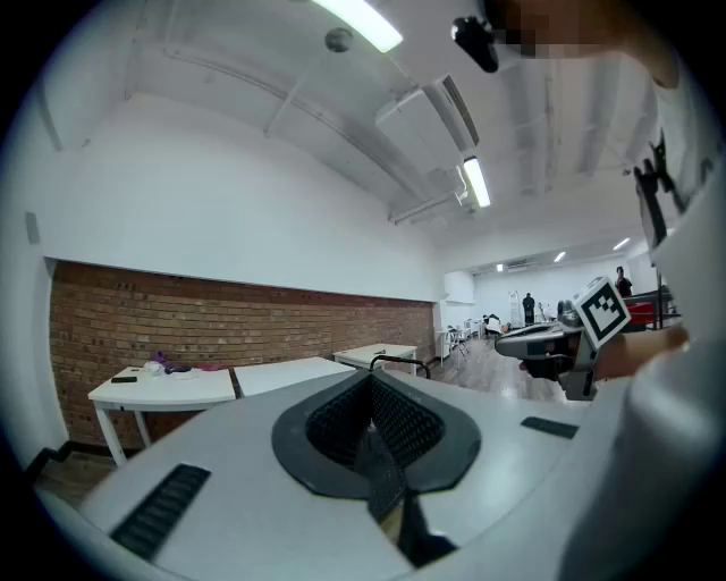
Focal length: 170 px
point [506, 204] range from camera: 8.9 ft.
point [280, 355] / point [372, 212] distance: 7.2 ft.
point [372, 212] depth value: 8.0 ft.
point [293, 376] z-depth: 3.4 ft.
point [472, 161] range from camera: 4.9 ft.
camera distance point [388, 198] minus point [280, 355]: 4.2 ft.
3D distance between point [506, 204] and point [472, 161]: 6.8 ft.
measured distance point [293, 376] to point [302, 193]: 5.6 ft.
